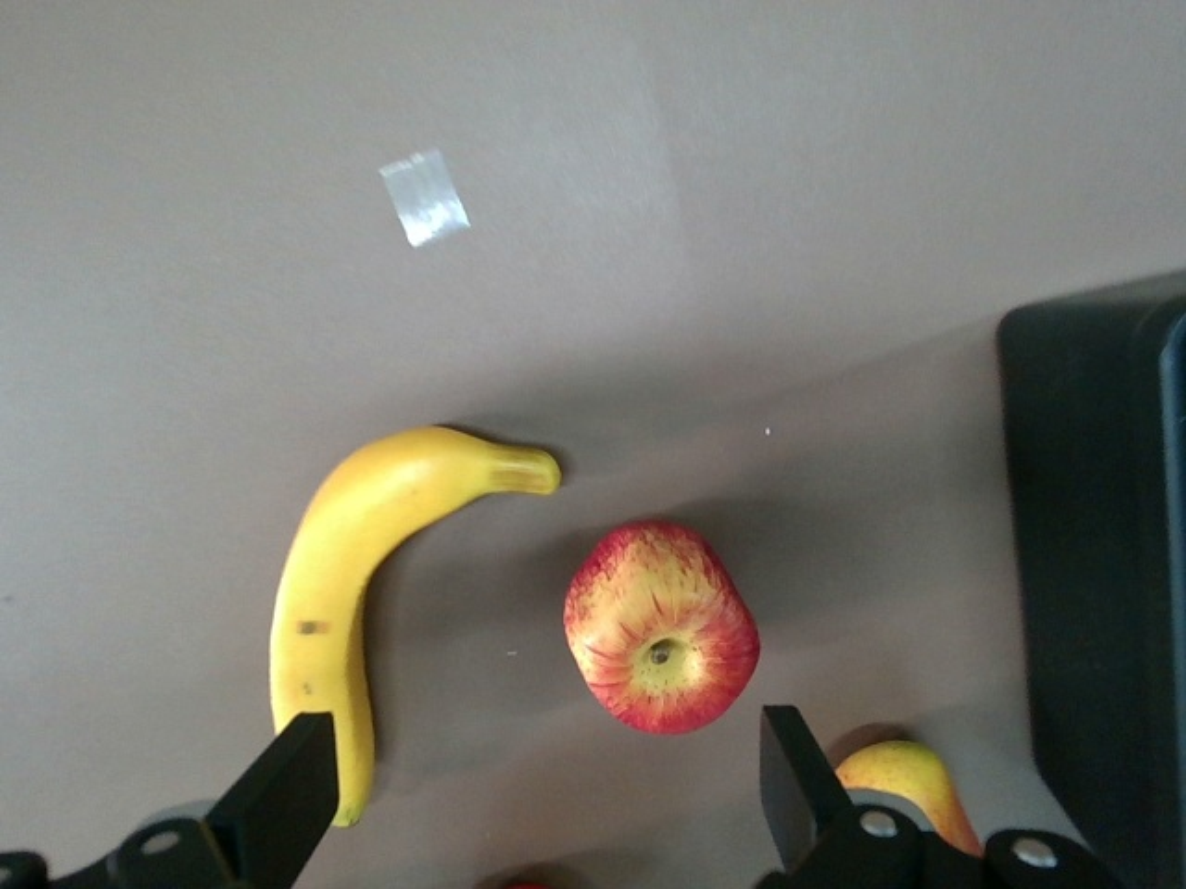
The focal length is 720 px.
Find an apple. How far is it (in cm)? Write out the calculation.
Location: (660, 630)
Endpoints: (606, 538), (710, 722)
Size in pixels = √((710 - 606)² + (722 - 538)²) = 211 px
True size ≈ 7.5 cm
Depth = focal length · true size / size in pixels = 720 · 7.5 / 211 = 25.6 cm
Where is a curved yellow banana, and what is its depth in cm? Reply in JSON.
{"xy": [414, 476], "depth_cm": 26.3}
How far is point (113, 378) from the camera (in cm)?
28.8
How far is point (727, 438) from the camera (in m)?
0.29
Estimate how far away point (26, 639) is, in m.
0.32
